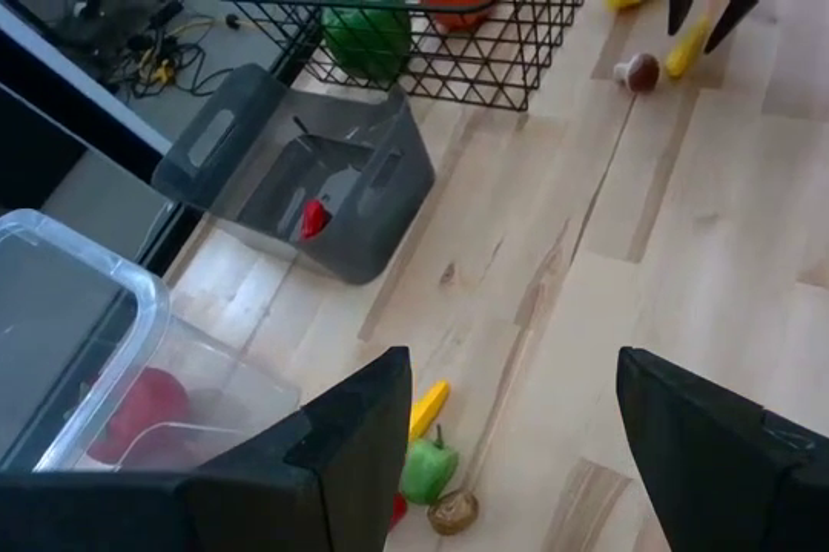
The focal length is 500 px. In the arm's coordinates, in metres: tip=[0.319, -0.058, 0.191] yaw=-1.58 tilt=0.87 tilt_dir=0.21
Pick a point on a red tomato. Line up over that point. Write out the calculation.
Red tomato: at (154, 405)
Spot straight below the gripper: (582, 477)
Gap right in the picture ≈ -0.203 m
Gap up in the picture ≈ 0.028 m
Picture right, in the arm's axes = (cos(yaw), sin(yaw)) = (cos(-1.58), sin(-1.58)) = (-0.009, -1.000)
Picture up, in the arm's axes = (-sin(yaw), cos(yaw)) = (1.000, -0.009)
Move = gap right × picture right + gap up × picture up = -0.203 × (-0.009, -1.000) + 0.028 × (1.000, -0.009) = (0.030, 0.203) m
Target = tip + move = (0.319, -0.058) + (0.030, 0.203) = (0.349, 0.145) m
Distance to move = √(0.030² + 0.203²) = 0.205 m
Lined up to begin with (within 0.02 m)? 0.205 ≥ 0.02, so no
